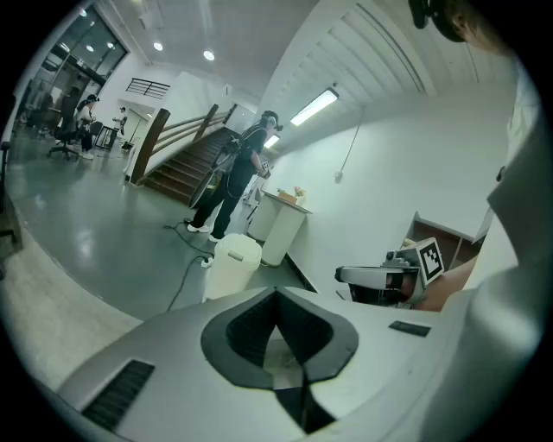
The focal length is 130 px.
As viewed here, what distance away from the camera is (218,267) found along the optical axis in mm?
534

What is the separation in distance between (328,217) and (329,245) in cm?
33.3

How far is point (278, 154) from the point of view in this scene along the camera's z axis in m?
4.319

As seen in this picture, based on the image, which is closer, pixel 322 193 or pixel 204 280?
pixel 204 280

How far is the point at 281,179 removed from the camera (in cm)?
325.8

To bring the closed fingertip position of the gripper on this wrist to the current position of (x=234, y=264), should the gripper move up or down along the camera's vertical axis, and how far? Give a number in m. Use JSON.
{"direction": "down", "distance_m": 0.132}

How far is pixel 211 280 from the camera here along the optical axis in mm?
560

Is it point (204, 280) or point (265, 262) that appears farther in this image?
point (265, 262)

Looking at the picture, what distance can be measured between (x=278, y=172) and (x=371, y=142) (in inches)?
109.65

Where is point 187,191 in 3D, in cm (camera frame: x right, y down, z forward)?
(-162.4, -54.9, 209.2)

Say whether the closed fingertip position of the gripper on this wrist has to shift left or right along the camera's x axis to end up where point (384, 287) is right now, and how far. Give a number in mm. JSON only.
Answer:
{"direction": "right", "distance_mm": 153}

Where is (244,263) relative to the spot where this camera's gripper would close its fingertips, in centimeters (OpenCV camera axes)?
(-14.2, 12.9, 42.0)

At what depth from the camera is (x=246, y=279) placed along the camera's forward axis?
0.555 metres

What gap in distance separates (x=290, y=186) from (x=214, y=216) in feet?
5.210

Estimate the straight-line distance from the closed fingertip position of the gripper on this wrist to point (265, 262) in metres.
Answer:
1.437

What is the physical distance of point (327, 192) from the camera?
63.70 inches

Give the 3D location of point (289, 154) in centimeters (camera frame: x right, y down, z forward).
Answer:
(39.9, -189.0, 341.7)

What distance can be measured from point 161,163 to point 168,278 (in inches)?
100.41

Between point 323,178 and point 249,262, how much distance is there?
1677 mm

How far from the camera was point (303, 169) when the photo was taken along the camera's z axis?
2.384 meters

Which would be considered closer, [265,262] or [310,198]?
[265,262]

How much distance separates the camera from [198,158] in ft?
8.871

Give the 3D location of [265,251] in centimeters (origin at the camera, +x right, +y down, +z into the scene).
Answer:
(-11.7, 36.0, 149.8)

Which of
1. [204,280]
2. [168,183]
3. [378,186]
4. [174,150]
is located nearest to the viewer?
[204,280]

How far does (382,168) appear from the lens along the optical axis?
0.993 meters

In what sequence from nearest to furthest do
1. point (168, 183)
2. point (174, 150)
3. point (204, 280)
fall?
point (204, 280) → point (168, 183) → point (174, 150)

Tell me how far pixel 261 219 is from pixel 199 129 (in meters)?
3.461
